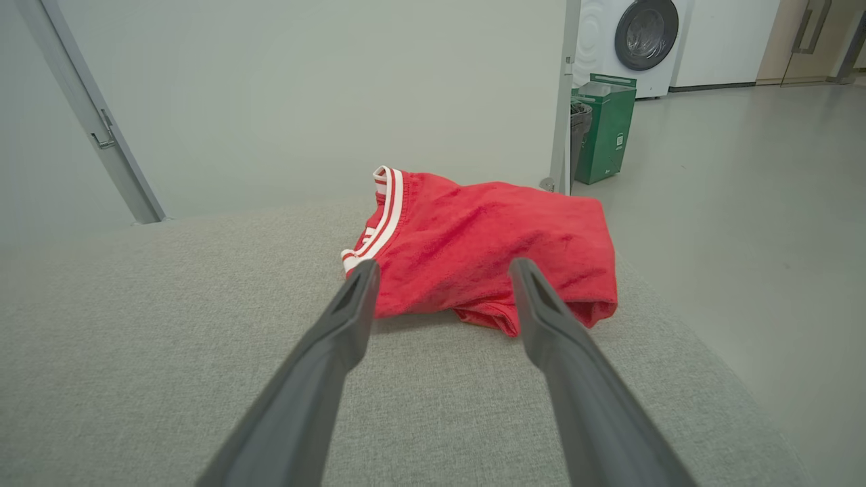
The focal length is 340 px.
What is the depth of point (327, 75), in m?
0.617
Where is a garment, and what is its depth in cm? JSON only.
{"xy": [449, 230], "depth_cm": 24.1}
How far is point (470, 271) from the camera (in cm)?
22.4
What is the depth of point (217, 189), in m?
0.726
